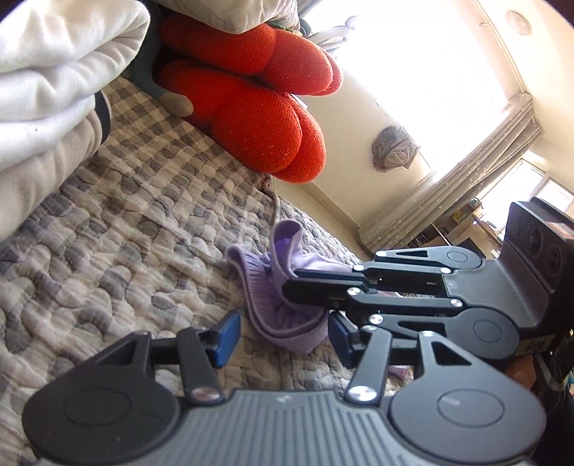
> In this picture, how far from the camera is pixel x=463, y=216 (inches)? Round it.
94 in
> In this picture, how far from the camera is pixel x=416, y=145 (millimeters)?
2087 mm
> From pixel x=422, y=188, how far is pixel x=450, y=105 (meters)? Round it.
0.91 m
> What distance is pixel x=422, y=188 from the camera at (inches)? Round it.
86 in
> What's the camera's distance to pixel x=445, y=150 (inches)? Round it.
84 in
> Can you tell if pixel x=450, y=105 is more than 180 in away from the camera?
Nope
